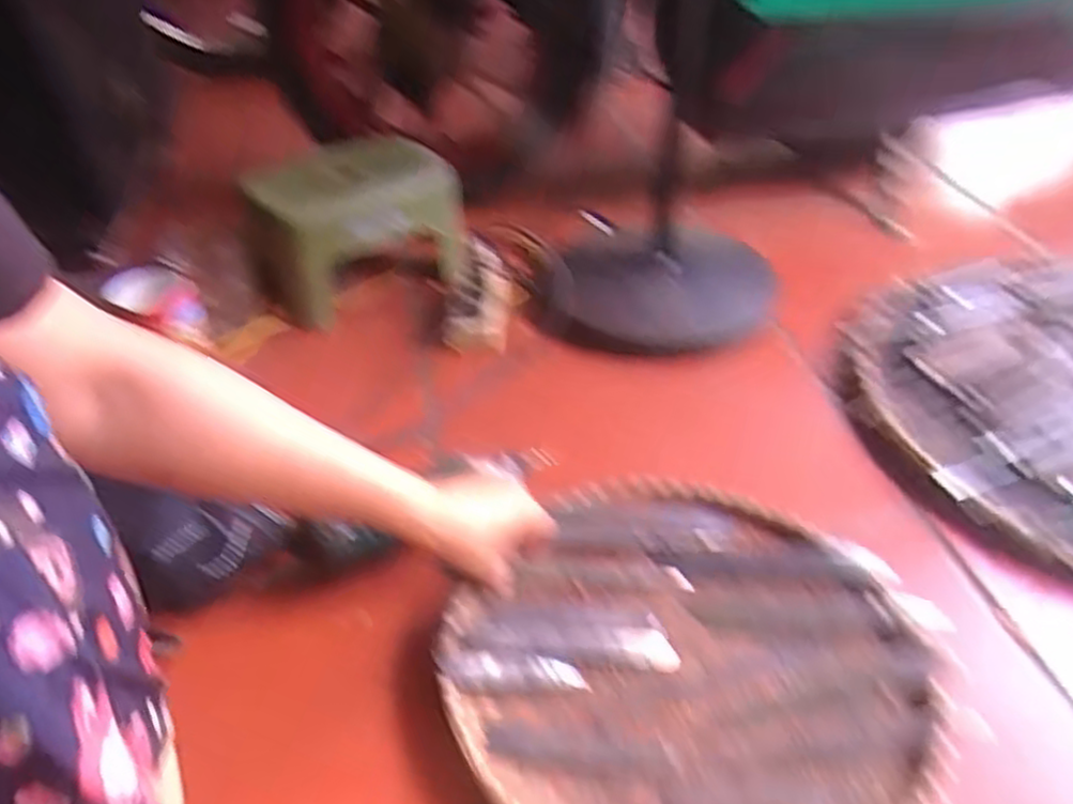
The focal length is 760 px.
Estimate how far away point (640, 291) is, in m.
0.881
